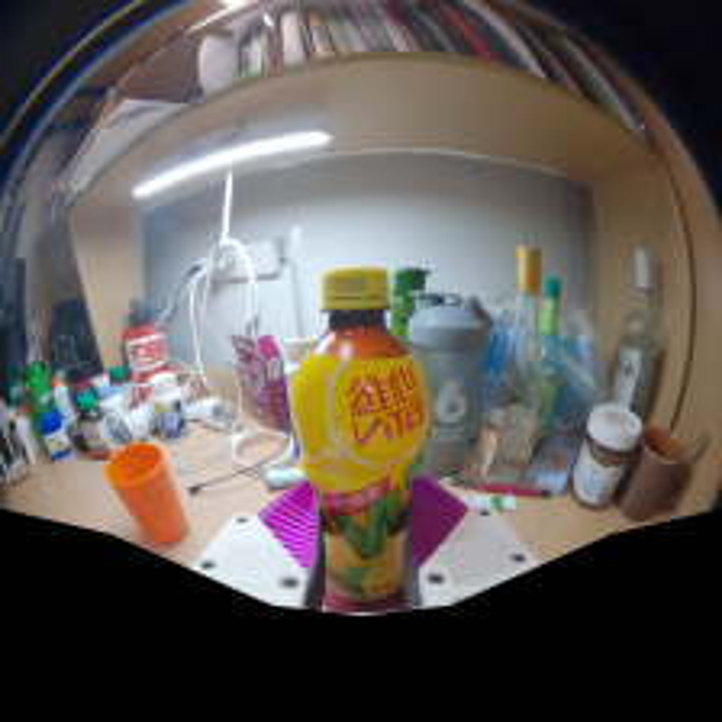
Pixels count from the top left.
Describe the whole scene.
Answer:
A wide-angle view shows a cluttered desk with a yellow-labelled drink bottle held up close in the middle by a gripper. Around it are various bottles, an orange cup, a brown mug, a jar and tangled white cables. A lit tube lamp hangs beneath a shelf filled with books and papers.
From the viewpoint of this shot, is the spot at pixel (159, 285) under 0.4 m away? Yes or no?
Answer:
No
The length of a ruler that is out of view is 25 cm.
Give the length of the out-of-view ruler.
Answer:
The ruler is 25 cm long.
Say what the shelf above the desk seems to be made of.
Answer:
It seems to be made of wood or a wood-like board.
Find the depth of the orange plastic cup at (146, 491).
Answer:
Around 0.169 m.
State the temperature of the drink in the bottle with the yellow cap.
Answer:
I can't tell the drink's temperature from a photo.
In this picture, how far from the camera is the grey-lidded shaker bottle at (443, 375)?
Answer:
Depth: 0.277 m.
